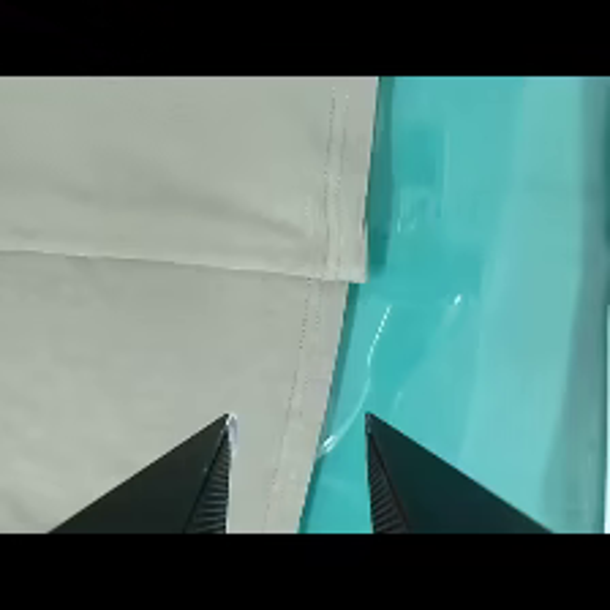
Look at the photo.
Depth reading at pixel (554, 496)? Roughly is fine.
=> approx. 32 cm
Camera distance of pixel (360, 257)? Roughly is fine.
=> approx. 30 cm
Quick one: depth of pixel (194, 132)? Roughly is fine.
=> approx. 30 cm
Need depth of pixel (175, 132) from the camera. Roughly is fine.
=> approx. 30 cm
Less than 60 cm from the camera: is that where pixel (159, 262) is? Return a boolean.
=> true
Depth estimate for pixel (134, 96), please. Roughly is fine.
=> approx. 30 cm
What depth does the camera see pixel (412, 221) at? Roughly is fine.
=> approx. 30 cm
